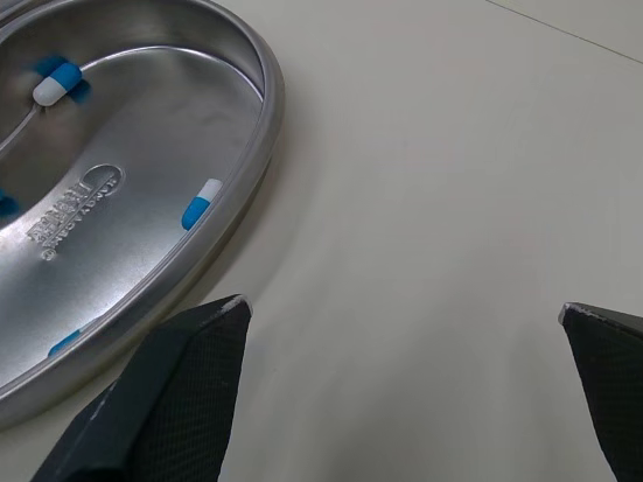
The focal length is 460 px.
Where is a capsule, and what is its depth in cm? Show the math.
Location: (53, 88)
Endpoints: (38, 102), (77, 67)
Size in pixels = √((77 - 38)² + (102 - 67)²) = 52 px
Real size ≈ 2.0 cm
Depth = focal length × real size / size in pixels = 460 × 2.0 / 52 = 17.7 cm
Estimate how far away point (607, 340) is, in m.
0.08
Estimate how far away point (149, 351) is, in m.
0.07
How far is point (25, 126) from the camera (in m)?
0.17
